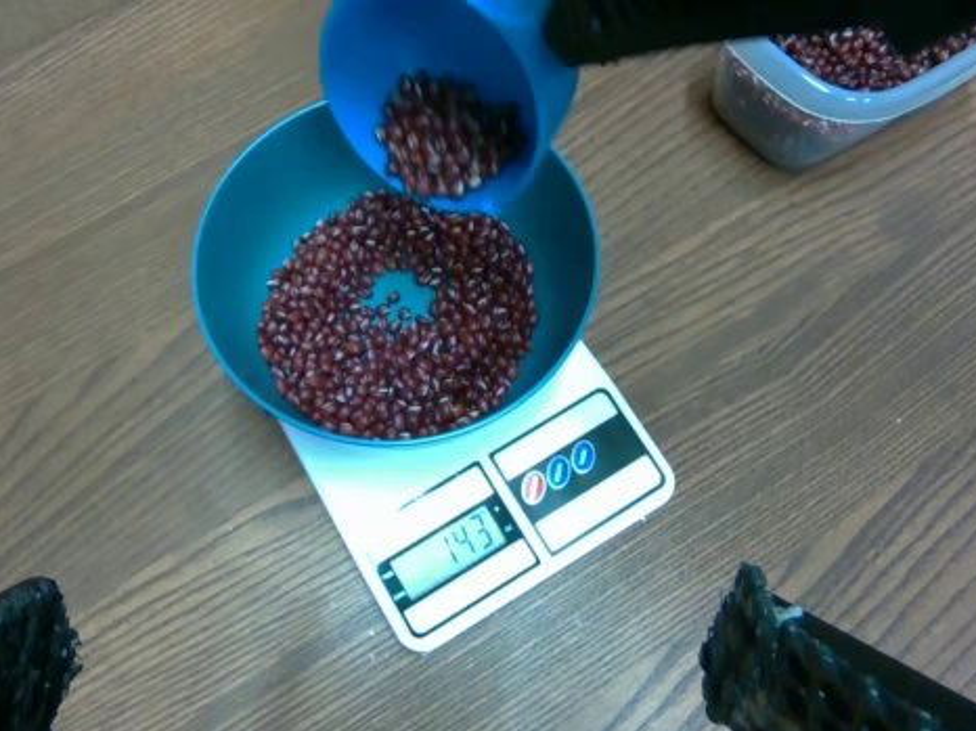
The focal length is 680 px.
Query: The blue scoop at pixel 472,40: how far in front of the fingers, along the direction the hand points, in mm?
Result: 173mm.
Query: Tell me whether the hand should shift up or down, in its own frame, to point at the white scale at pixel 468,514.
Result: It's down.
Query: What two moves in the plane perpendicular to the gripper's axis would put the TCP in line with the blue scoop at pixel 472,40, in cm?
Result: Shift 2cm right and 7cm up.
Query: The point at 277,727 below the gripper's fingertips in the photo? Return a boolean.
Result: True.
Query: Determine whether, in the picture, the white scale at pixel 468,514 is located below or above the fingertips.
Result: The white scale at pixel 468,514 appears above the fingertips in the picture.
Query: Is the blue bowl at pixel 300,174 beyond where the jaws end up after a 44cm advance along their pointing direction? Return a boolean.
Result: False
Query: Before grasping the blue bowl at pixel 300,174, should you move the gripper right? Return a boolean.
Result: False
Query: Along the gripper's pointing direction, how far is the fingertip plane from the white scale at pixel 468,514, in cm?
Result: Roughly 19cm.
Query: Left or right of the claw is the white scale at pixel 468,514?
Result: The white scale at pixel 468,514? right.
